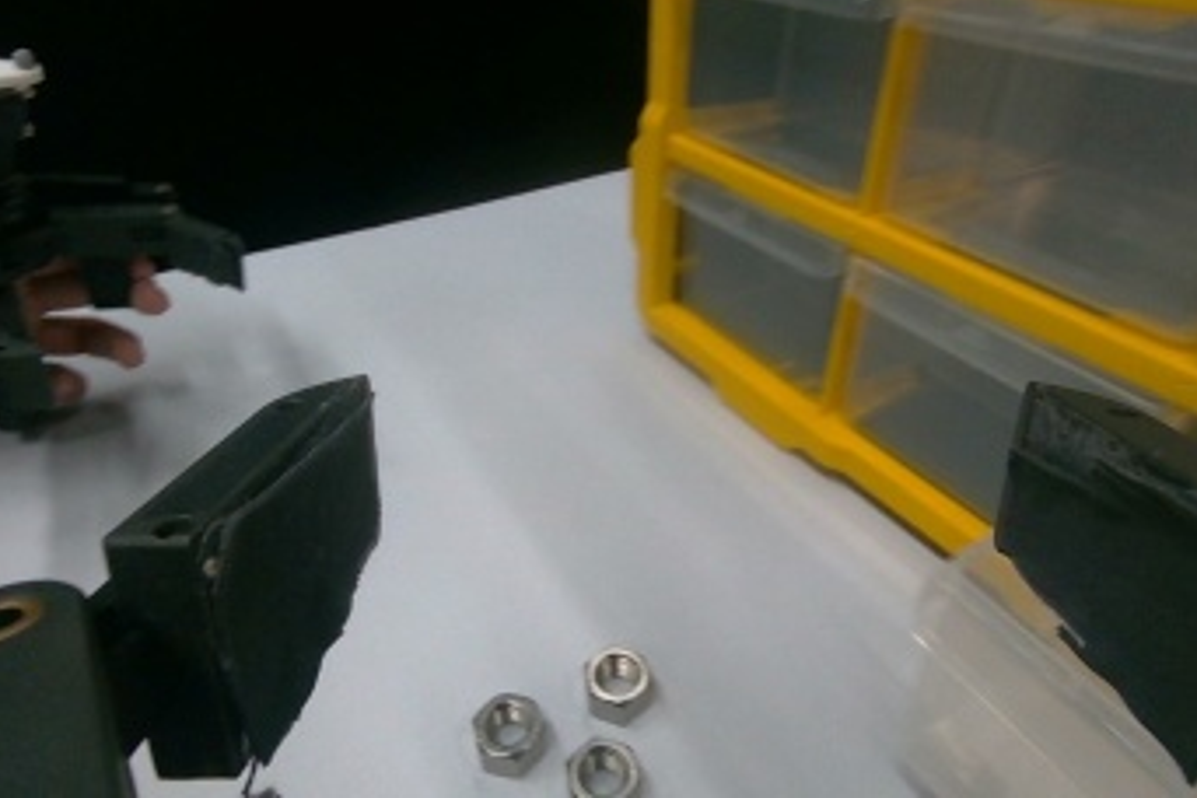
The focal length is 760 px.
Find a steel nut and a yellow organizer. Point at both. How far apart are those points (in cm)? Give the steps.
Steel nut: pixel (505, 719), depth ≈ 24.4 cm
Yellow organizer: pixel (995, 176), depth ≈ 24.5 cm
Offset in the image plane ≈ 23.6 cm
Depth offset = 24.5 - 24.4 = 0.1 cm
Total distance = √(offset in the image plane² + depth offset²) = √(23.6² + 0.1²) = 23.6 cm
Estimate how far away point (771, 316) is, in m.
0.356
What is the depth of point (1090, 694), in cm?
14.7
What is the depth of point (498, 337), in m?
0.439
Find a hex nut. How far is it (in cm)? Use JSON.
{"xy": [589, 761], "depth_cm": 23.6}
